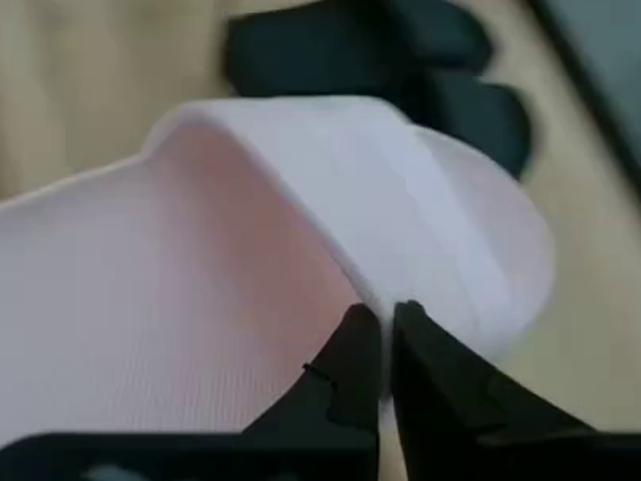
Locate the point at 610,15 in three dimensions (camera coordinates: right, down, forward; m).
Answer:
(1.280, -0.996, 2.218)

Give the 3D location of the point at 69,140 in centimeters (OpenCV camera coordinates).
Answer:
(-18.1, -7.2, 37.2)

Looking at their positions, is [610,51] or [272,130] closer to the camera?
[272,130]

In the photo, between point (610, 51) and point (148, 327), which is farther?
point (610, 51)

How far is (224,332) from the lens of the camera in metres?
0.15

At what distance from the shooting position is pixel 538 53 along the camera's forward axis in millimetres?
562

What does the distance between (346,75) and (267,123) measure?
0.847ft

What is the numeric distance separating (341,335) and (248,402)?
6.1 cm

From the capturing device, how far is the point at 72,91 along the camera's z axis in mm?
387

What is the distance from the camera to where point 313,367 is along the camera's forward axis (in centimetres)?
7.5

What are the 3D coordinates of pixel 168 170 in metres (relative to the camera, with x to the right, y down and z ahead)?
(-0.046, -0.021, 0.157)

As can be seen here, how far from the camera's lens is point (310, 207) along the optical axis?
11.7 centimetres

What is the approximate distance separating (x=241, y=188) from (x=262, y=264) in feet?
0.07

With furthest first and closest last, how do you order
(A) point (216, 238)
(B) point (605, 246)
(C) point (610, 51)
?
(C) point (610, 51)
(B) point (605, 246)
(A) point (216, 238)

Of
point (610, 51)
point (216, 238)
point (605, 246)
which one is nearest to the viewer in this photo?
point (216, 238)

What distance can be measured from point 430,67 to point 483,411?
333mm

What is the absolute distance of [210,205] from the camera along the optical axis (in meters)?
0.15

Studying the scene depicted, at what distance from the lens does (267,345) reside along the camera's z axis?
14.3 cm

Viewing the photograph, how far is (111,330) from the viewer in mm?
144

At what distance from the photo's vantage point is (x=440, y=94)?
13.71 inches

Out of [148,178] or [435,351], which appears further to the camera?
[148,178]

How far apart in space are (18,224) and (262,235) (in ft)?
0.23

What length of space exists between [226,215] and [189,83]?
0.30 m
